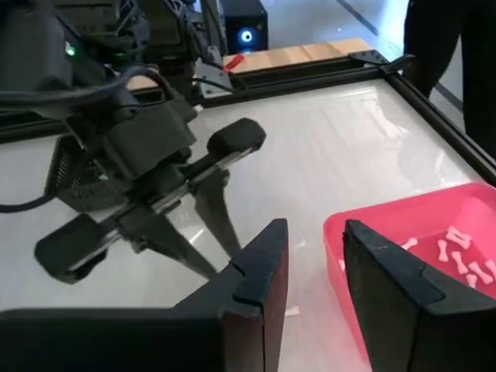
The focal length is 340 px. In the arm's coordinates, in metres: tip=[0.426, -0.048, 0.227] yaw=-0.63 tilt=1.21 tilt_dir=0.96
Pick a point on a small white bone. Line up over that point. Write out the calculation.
Small white bone: at (486, 277)
Spot straight below the gripper: below the image
Gap right in the image ≈ 0.174 m
Gap up in the image ≈ 0.119 m
Image right, in the arm's axes = (cos(yaw), sin(yaw)) = (cos(-0.63), sin(-0.63)) = (0.808, -0.589)
Image up, in the arm's axes = (-sin(yaw), cos(yaw)) = (0.589, 0.808)
Move = gap right × image right + gap up × image up = 0.174 × (0.808, -0.589) + 0.119 × (0.589, 0.808) = (0.211, -0.006) m
Target = tip + move = (0.426, -0.048) + (0.211, -0.006) = (0.637, -0.054) m
Length of the move = √(0.211² + (-0.006)²) = 0.211 m
Lined up before the move (within 0.02 m)? 0.211 ≥ 0.02, so no
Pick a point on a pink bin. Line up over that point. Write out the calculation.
Pink bin: at (469, 207)
Spot straight below the gripper: below the image
Gap right in the image ≈ 0.172 m
Gap up in the image ≈ 0.186 m
Image right, in the arm's axes = (cos(yaw), sin(yaw)) = (cos(-0.63), sin(-0.63)) = (0.808, -0.589)
Image up, in the arm's axes = (-sin(yaw), cos(yaw)) = (0.589, 0.808)
Move = gap right × image right + gap up × image up = 0.172 × (0.808, -0.589) + 0.186 × (0.589, 0.808) = (0.249, 0.049) m
Target = tip + move = (0.426, -0.048) + (0.249, 0.049) = (0.675, 0.001) m
Length of the move = √(0.249² + 0.049²) = 0.254 m
Lined up before the move (within 0.02 m)? 0.254 ≥ 0.02, so no
